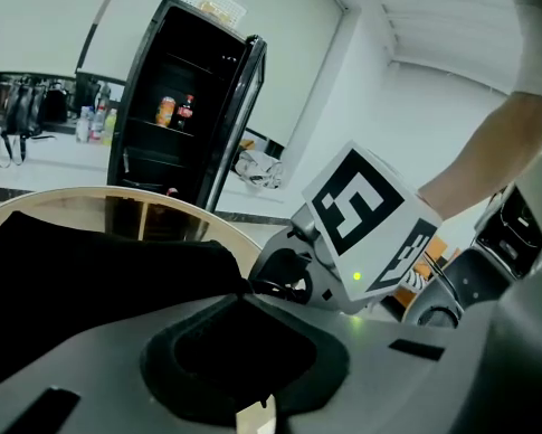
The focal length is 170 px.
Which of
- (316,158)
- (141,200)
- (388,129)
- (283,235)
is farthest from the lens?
(388,129)

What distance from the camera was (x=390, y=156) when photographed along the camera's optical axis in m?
1.96

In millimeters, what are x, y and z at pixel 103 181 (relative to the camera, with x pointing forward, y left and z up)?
(643, 911, 192)

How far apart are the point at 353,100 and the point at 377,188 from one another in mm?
2190

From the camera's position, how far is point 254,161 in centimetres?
136.7

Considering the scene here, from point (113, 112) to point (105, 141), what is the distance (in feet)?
0.59

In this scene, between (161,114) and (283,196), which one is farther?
(283,196)

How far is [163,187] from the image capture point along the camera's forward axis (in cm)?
78.8

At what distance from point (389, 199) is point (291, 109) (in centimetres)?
170.9

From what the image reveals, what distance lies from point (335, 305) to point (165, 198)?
1.409 ft

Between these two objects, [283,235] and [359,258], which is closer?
[359,258]

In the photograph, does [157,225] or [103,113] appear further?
[103,113]

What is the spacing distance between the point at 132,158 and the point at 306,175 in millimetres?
1578

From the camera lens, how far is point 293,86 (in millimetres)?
1323

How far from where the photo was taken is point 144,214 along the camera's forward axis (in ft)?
1.22

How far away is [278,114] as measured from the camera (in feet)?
4.61

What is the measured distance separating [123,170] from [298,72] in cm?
162.5

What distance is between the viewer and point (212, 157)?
0.61 meters

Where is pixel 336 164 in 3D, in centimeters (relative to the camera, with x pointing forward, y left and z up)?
(11.6, -4.7, 3.6)

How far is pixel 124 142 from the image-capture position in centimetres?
43.1

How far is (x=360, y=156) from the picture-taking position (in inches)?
3.90

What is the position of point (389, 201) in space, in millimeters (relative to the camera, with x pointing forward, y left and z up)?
(81, -62, 7)

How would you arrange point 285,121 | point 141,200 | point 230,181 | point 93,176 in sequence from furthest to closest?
point 285,121 → point 230,181 → point 93,176 → point 141,200
